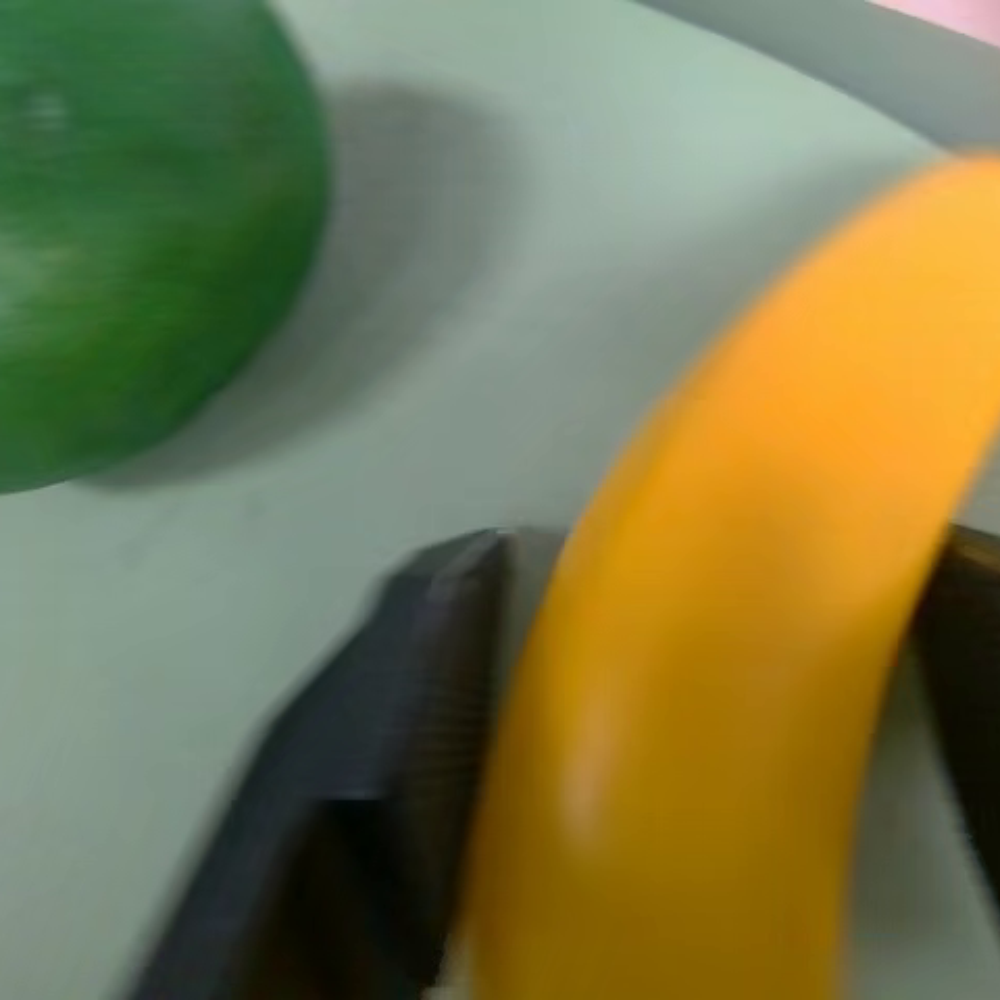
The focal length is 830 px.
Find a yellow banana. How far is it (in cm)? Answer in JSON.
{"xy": [665, 823], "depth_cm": 6.8}
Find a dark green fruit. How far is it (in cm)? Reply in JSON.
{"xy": [146, 171], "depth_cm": 8.0}
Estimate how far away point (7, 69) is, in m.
0.072
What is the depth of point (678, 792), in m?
0.069
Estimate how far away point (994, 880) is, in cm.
7.6
